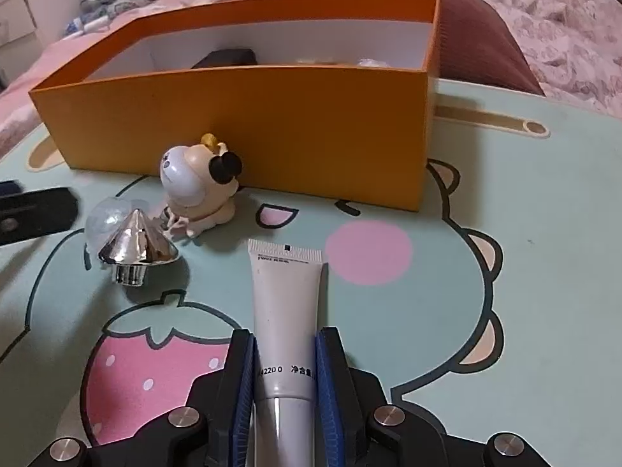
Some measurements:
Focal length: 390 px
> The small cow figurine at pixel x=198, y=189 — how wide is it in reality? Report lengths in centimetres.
3.2 centimetres
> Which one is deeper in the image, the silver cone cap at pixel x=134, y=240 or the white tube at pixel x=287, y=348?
The silver cone cap
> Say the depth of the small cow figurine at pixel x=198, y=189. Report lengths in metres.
0.157 metres
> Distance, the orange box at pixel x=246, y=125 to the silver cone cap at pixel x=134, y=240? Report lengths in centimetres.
6.9 centimetres
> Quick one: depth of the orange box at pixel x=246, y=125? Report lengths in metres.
0.167 metres
